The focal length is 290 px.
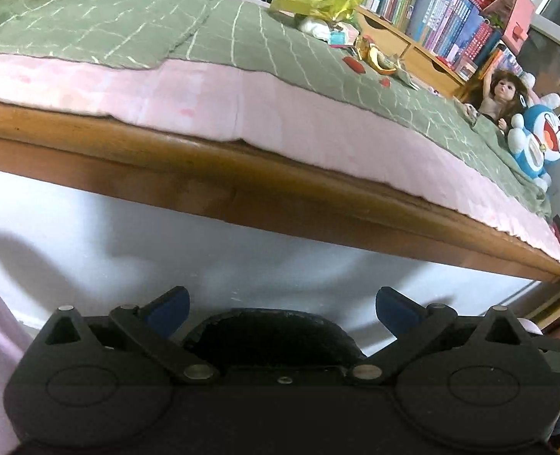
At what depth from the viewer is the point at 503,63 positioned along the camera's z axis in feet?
1.86

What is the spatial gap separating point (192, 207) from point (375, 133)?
13.5cm

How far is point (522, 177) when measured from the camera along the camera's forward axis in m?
0.50

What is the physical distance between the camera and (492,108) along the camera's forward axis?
0.58 metres

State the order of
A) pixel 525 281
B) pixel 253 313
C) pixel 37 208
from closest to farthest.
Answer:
pixel 37 208, pixel 253 313, pixel 525 281

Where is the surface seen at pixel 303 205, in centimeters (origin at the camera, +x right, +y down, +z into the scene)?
(1.3, -1.2, 16.0)

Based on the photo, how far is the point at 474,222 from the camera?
0.659 ft

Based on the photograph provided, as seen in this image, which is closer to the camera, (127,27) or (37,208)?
(127,27)

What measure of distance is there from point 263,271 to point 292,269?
0.03 meters

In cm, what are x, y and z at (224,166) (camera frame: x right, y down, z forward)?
(-2.5, -2.8, 12.8)

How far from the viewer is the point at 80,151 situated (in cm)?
11.2

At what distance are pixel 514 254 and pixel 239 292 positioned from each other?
1.062 ft

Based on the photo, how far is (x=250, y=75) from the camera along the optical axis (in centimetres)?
16.3

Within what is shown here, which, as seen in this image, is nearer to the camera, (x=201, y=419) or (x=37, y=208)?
(x=201, y=419)

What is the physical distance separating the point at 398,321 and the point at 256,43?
23.1cm

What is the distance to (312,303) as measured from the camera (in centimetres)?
35.5

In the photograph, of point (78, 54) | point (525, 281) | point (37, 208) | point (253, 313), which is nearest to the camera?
point (78, 54)

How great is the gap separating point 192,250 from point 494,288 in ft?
1.87

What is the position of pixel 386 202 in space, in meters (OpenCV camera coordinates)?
(0.062, -0.014, 0.159)

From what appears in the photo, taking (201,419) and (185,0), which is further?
(185,0)

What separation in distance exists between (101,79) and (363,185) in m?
0.15

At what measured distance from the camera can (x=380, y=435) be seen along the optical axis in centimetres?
4.1

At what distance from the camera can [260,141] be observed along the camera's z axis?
12.9cm
